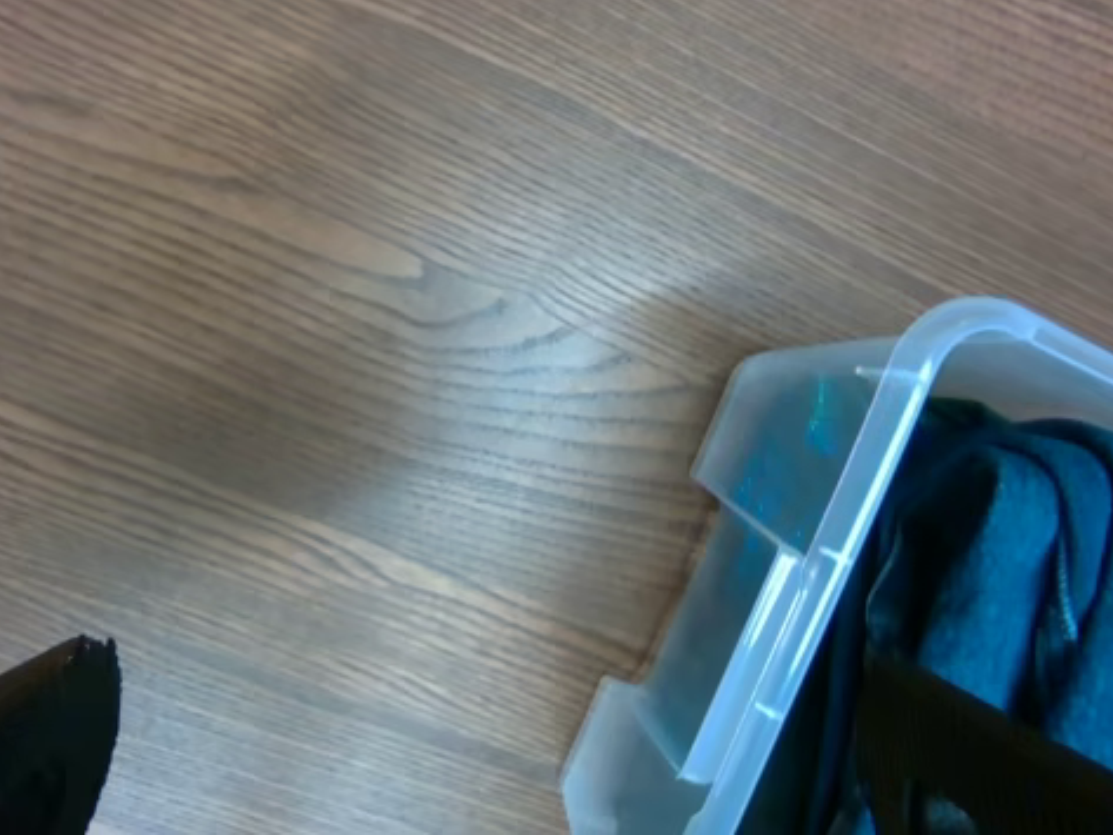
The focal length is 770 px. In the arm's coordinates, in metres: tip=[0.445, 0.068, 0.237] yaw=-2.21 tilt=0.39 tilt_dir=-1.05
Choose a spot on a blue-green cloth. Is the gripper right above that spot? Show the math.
Blue-green cloth: pixel (1052, 539)
Spot straight below the gripper: (390, 437)
Offset right in the picture ~ 0.199 m
Offset up in the picture ~ -0.016 m
Picture right, in the arm's axes = (cos(yaw), sin(yaw)) = (cos(-2.21), sin(-2.21)) = (-0.597, -0.803)
Picture up, in the arm's axes = (-sin(yaw), cos(yaw)) = (0.803, -0.597)
Move = offset right * picture right + offset up * picture up = 0.199 * (-0.597, -0.803) + (-0.016) * (0.803, -0.597) = (-0.132, -0.150) m
Target = tip + move = (0.445, 0.068) + (-0.132, -0.150) = (0.313, -0.082) m
Length of the move = sqrt((-0.132)**2 + (-0.150)**2) = 0.200 m
Lined up (within 0.02 m)? 0.200 >= 0.02, so no
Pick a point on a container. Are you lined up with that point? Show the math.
Container: pixel (822, 403)
Spot straight below the gripper: (390, 437)
Offset right in the picture ~ 0.146 m
Offset up in the picture ~ 0.023 m
Picture right, in the arm's axes = (cos(yaw), sin(yaw)) = (cos(-2.21), sin(-2.21)) = (-0.597, -0.803)
Picture up, in the arm's axes = (-sin(yaw), cos(yaw)) = (0.803, -0.597)
Move = offset right * picture right + offset up * picture up = 0.146 * (-0.597, -0.803) + 0.023 * (0.803, -0.597) = (-0.069, -0.131) m
Target = tip + move = (0.445, 0.068) + (-0.069, -0.131) = (0.376, -0.063) m
Length of the move = sqrt((-0.069)**2 + (-0.131)**2) = 0.148 m
Lined up (within 0.02 m)? 0.148 >= 0.02, so no
